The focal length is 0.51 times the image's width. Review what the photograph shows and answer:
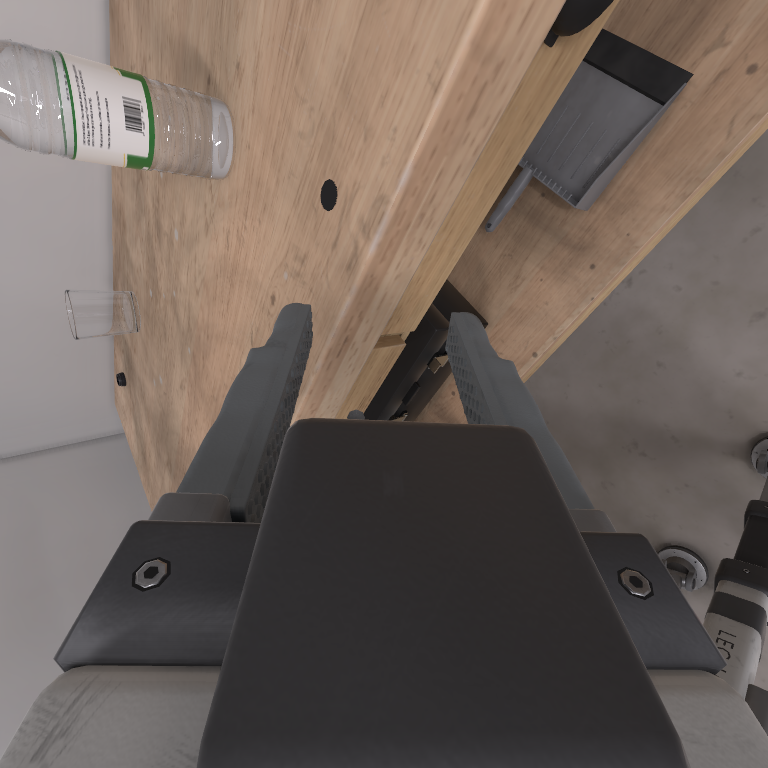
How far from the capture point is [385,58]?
0.211 metres

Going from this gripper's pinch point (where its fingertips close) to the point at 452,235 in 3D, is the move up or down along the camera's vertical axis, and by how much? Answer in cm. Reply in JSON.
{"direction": "up", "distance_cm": 11.0}

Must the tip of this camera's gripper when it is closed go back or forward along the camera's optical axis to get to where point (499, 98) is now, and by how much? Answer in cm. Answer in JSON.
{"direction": "forward", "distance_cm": 4.2}

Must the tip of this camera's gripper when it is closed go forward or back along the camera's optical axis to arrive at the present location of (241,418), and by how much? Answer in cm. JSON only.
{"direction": "back", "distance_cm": 6.8}

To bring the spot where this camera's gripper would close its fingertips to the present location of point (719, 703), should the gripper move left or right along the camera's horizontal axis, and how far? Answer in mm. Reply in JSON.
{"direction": "right", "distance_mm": 39}

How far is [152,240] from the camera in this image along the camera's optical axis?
1.873 feet

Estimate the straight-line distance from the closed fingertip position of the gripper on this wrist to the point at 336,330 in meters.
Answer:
0.124

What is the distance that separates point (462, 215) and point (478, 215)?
0.070 feet

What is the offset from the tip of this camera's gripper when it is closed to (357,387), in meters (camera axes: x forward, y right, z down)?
(0.326, -0.030, 0.027)

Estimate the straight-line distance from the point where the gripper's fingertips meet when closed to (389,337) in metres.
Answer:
0.308

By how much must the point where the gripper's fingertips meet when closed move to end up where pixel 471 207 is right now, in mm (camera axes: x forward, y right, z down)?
(186, 77, -129)

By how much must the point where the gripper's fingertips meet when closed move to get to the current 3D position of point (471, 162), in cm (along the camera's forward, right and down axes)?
(6.6, 5.1, -10.2)

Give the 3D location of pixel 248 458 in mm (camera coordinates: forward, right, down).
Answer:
(89, -29, 16)

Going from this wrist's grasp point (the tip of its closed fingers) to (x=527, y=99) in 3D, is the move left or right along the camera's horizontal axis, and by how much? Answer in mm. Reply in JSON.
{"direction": "right", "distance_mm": 105}

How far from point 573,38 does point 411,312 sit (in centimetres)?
24.1

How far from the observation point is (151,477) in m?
0.866

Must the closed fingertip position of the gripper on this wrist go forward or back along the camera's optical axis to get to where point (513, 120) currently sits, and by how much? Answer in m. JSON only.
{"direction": "forward", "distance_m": 0.137}

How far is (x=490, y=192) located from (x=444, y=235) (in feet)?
0.169

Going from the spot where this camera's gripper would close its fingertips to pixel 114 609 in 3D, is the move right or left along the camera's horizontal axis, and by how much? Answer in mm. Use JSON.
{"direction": "left", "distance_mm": 32}

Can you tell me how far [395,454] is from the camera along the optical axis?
46mm
